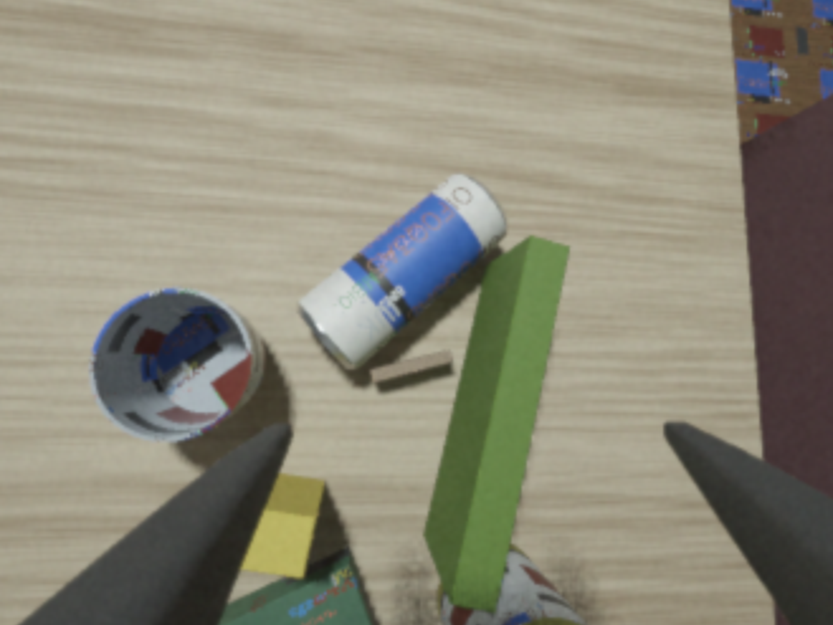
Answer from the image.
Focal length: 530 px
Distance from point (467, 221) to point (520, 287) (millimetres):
65
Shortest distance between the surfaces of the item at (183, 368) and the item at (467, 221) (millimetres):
25
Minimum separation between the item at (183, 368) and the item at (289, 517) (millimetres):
42
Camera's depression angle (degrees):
82
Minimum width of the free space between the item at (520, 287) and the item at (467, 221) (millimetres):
6
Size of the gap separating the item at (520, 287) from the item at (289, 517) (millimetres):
67
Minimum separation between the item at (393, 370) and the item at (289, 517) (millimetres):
66
